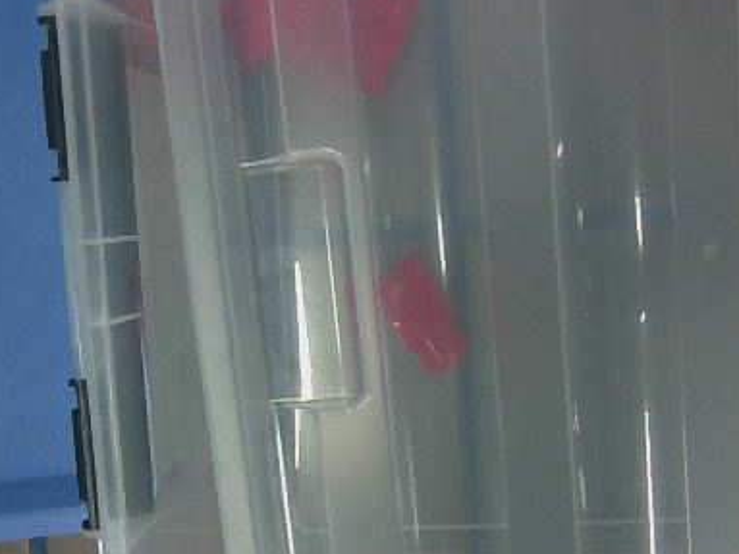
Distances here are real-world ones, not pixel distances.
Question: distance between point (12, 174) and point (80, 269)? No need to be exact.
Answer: 20 cm

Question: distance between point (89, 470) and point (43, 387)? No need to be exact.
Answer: 19 cm

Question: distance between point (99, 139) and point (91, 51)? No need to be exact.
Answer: 3 cm

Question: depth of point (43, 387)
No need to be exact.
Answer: 48 cm

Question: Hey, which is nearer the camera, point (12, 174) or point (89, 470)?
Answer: Point (89, 470)

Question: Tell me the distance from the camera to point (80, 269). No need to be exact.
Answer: 30 cm

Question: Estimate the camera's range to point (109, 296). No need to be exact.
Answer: 30 cm

